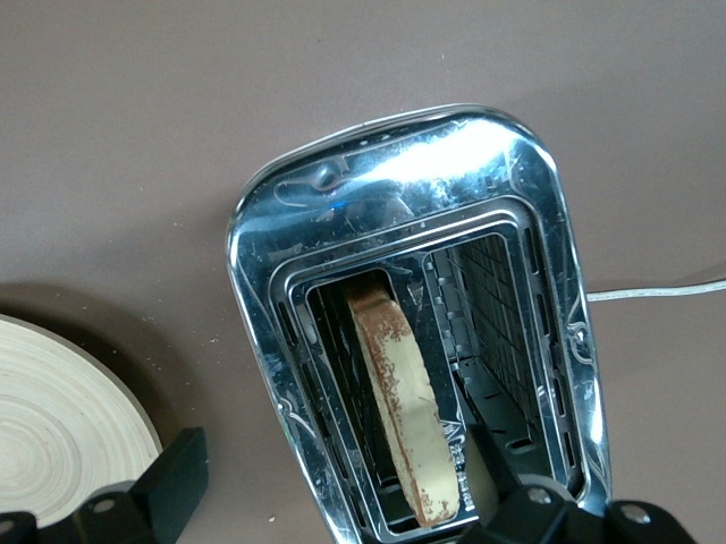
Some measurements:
Question: Please, the length of the slice? Report lengths in cm. Leave out the unit.
Answer: 10.4

